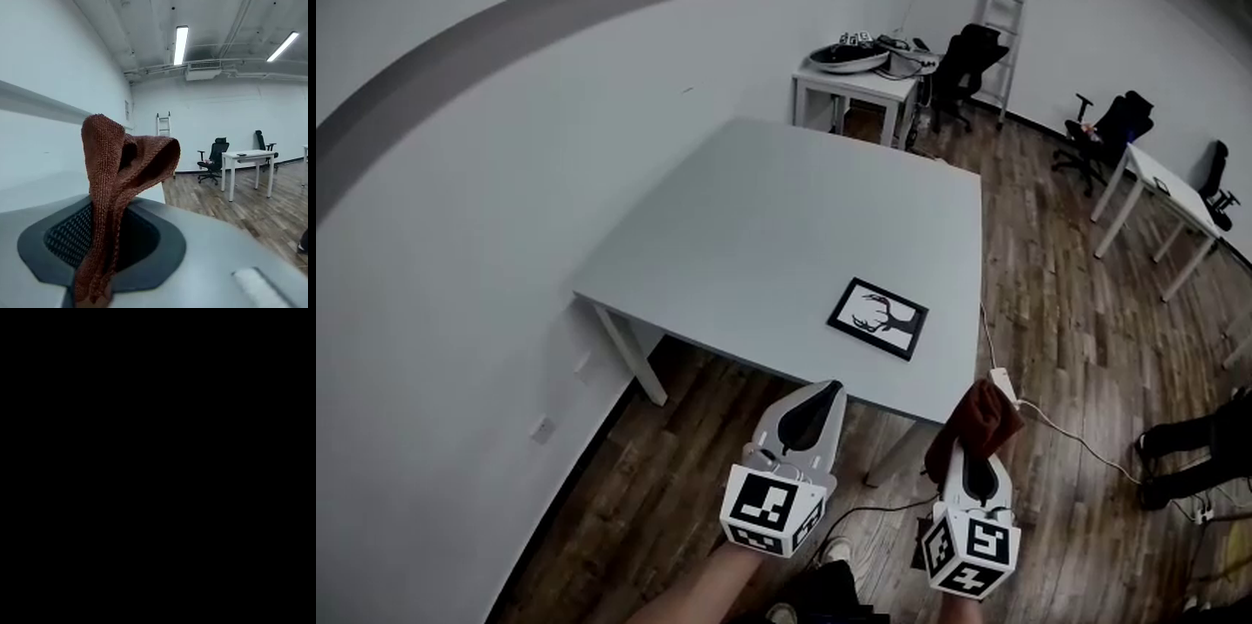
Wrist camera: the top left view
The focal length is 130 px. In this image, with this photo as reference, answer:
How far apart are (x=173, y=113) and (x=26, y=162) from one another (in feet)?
12.175

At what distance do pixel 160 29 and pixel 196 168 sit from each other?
3.547m

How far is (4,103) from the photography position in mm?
460

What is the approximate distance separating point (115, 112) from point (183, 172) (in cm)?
260.8

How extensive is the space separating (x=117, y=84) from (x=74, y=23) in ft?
5.206

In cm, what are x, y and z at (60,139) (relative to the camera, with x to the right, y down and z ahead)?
(-93.7, -12.2, 110.2)

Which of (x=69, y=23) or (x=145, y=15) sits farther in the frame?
(x=145, y=15)

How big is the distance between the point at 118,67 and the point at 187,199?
3161mm

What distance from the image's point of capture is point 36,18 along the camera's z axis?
430mm

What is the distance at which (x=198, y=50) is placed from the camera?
280.7 centimetres

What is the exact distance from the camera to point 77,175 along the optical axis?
1.100 metres

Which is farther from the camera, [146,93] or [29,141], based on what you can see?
[146,93]

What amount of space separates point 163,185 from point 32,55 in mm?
3104

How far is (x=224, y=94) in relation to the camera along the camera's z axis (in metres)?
3.715

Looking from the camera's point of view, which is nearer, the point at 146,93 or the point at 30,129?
the point at 30,129

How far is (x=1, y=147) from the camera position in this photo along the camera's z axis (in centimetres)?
48.3

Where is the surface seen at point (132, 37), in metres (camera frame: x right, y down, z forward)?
(-0.266, -2.340, 2.054)

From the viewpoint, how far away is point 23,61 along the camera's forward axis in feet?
1.491

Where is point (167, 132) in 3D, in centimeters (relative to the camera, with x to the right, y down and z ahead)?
(39.9, -60.3, 387.4)

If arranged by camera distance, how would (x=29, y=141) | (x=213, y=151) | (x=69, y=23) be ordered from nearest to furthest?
(x=29, y=141)
(x=69, y=23)
(x=213, y=151)

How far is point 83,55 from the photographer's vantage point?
47.45 inches

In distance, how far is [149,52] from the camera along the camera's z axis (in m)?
2.639

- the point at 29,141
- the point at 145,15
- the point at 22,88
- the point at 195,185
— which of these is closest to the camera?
the point at 22,88
